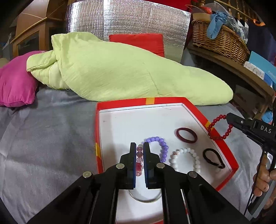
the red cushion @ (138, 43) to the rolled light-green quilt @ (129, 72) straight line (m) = 0.551
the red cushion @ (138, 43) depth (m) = 0.623
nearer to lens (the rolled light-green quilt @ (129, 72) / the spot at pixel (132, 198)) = spot at pixel (132, 198)
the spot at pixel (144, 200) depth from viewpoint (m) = 0.124
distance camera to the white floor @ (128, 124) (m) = 0.238
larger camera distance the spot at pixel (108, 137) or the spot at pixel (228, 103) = spot at pixel (228, 103)
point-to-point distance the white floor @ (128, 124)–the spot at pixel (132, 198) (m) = 0.157
